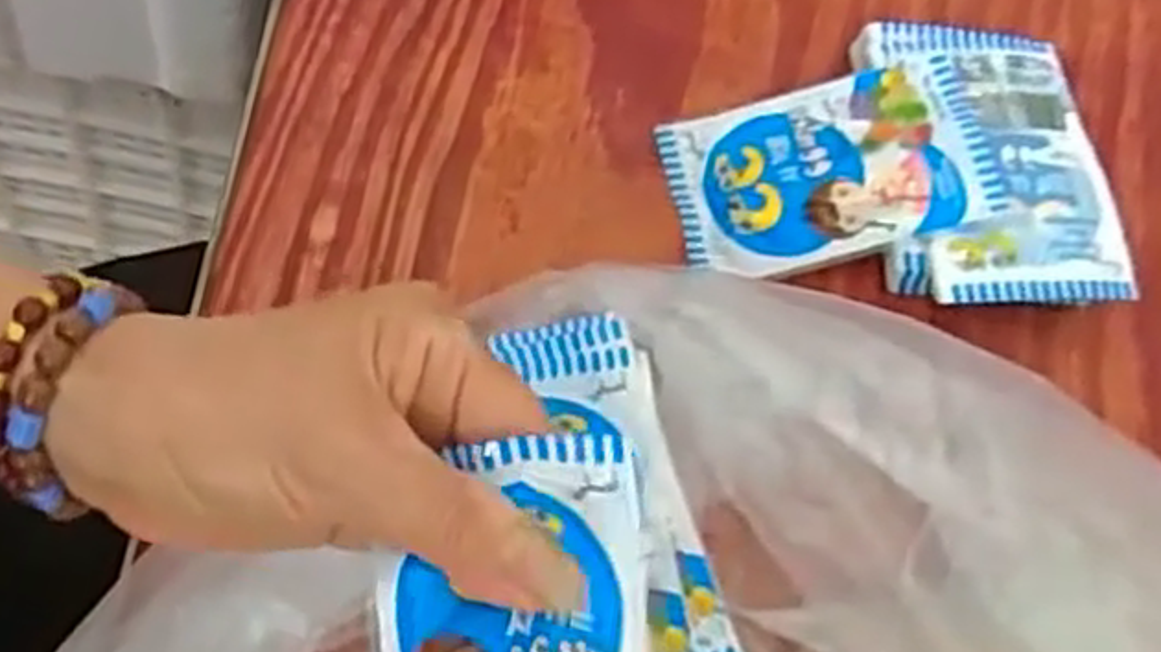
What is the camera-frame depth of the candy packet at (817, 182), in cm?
45.0
